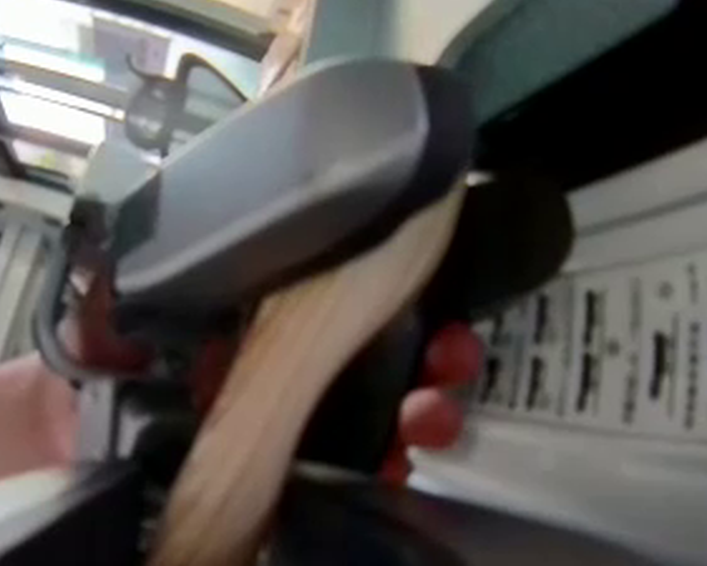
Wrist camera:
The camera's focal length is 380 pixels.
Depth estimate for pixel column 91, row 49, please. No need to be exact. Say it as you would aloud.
one hundred fifty-seven centimetres
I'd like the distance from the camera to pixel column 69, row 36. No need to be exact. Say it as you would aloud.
one hundred forty-six centimetres
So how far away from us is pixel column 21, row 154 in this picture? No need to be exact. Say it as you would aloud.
two hundred sixty-four centimetres
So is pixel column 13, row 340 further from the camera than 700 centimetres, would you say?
no
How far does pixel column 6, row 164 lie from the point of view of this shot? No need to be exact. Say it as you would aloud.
two hundred sixty-two centimetres
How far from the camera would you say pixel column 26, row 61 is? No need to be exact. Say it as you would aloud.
one hundred fifty-five centimetres
